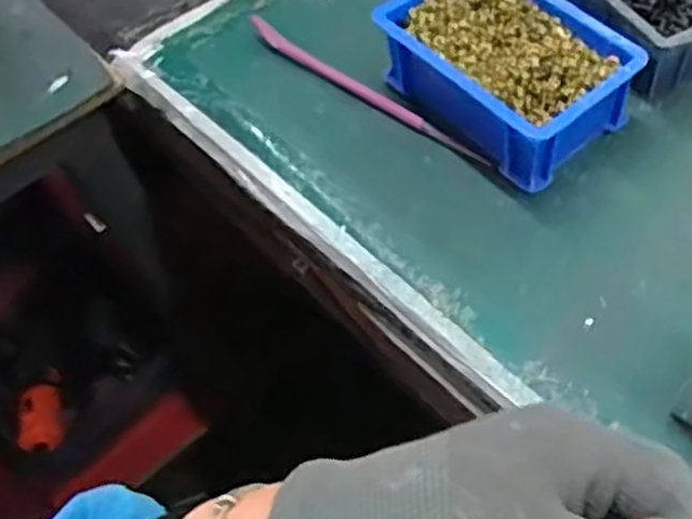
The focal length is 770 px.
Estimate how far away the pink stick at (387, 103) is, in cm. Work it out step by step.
Edge pixels: (250, 23), (490, 171)
Real size ≈ 18.4 cm
Size in the image = √((490 - 250)² + (171 - 23)²) = 282 px
Depth = focal length · real size / size in the image = 770 · 18.4 / 282 = 50.2 cm
